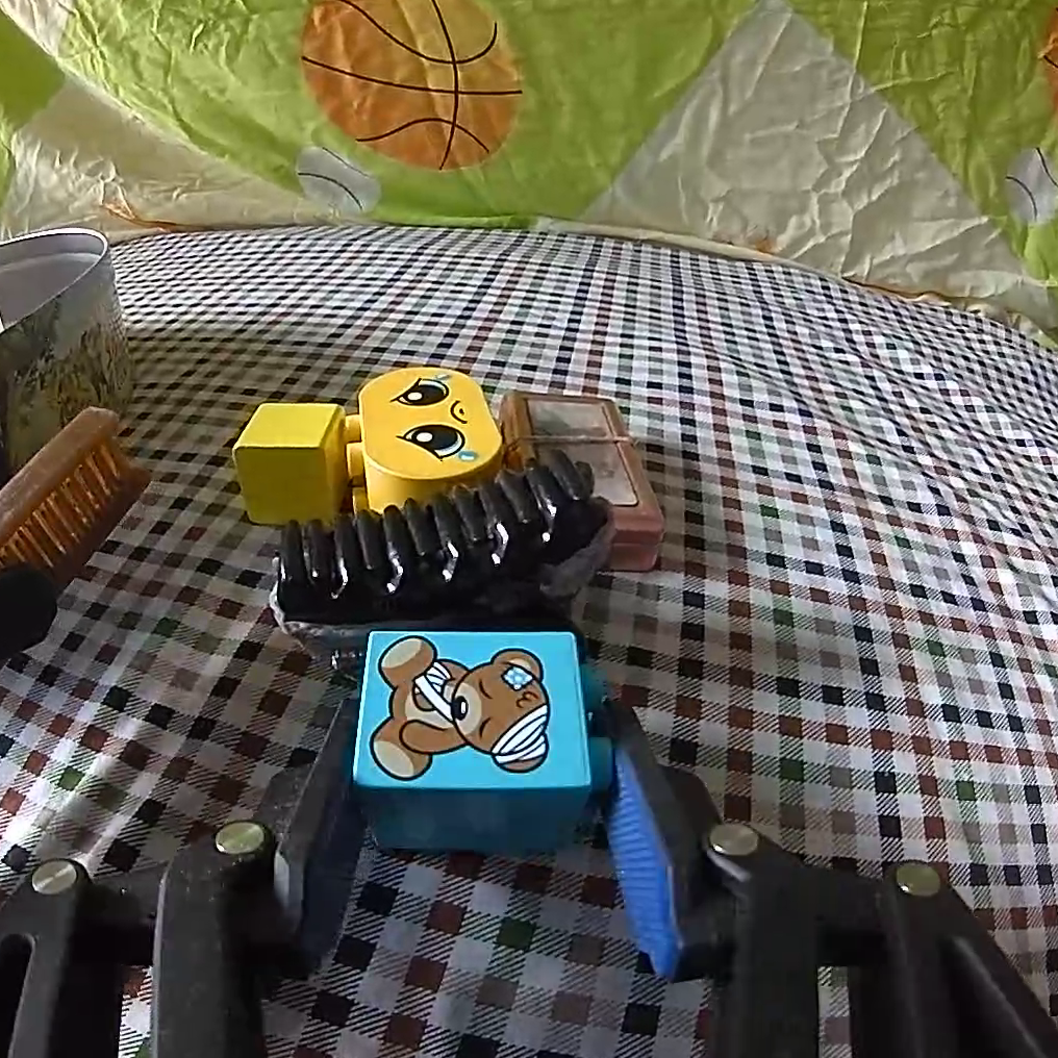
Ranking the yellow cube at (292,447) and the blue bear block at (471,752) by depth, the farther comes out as the yellow cube.
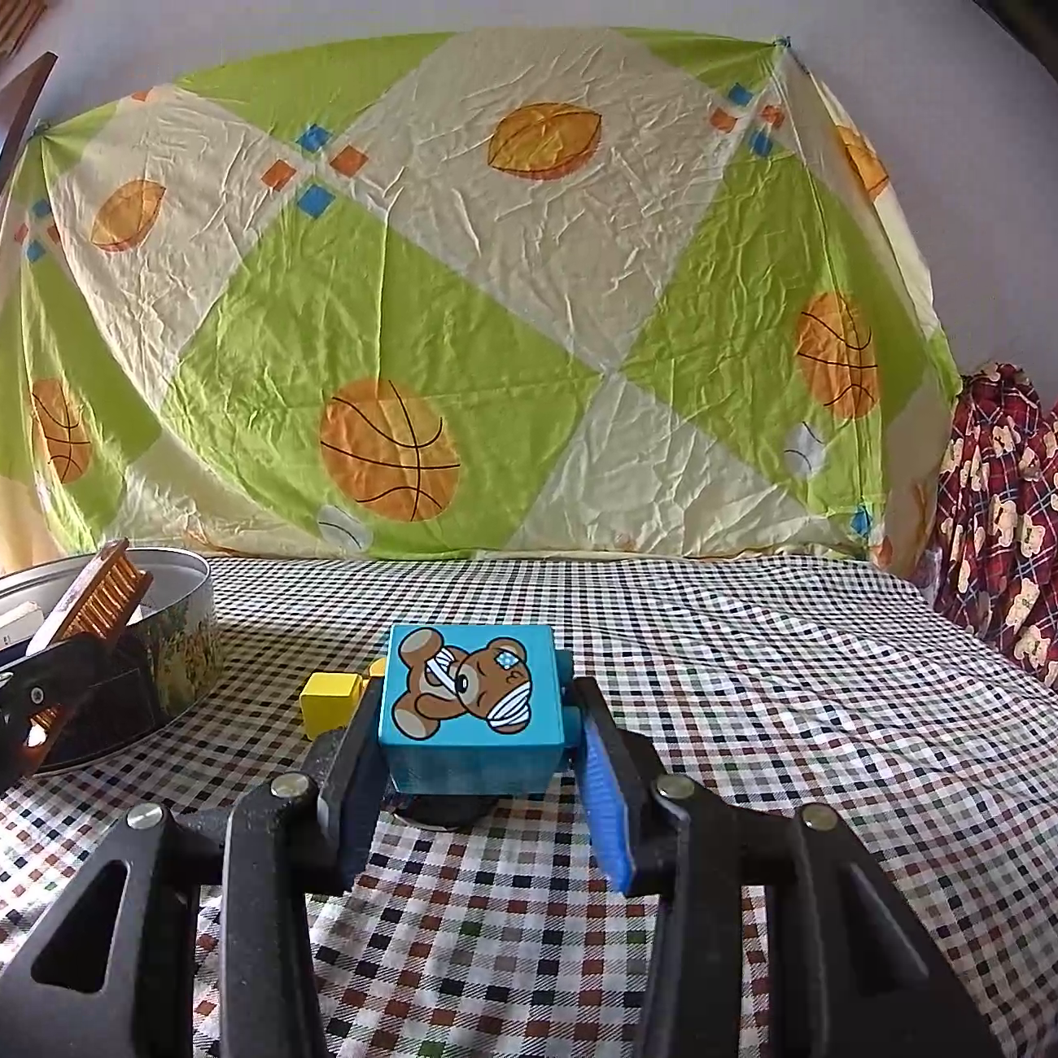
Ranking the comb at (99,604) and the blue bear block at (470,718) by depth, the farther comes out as the comb.
